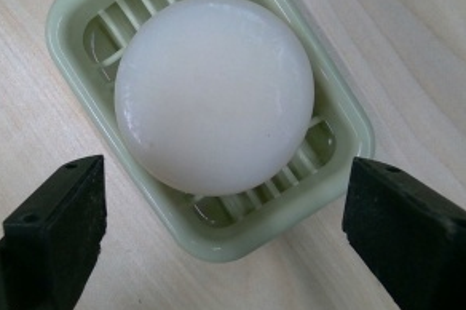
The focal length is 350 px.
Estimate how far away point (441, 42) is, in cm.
14.8
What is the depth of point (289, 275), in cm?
16.5
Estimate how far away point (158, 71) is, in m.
0.11
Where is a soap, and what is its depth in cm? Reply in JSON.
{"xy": [216, 98], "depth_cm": 10.7}
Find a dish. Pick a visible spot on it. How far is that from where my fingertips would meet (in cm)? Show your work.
Where the fingertips would meet: at (218, 170), depth ≈ 11.2 cm
Dish: at (350, 146), depth ≈ 12.9 cm
Forward = object depth - fingertip depth = 12.9 - 11.2 = 1.7 cm
Right of the fingertips ≈ 5.0 cm
Down from the fingertips ≈ -0.8 cm
Distance = sqrt(forward^2 + right^2 + down^2) = sqrt(1.7^2 + 5.0^2 + (-0.8)^2) = 5.3 cm
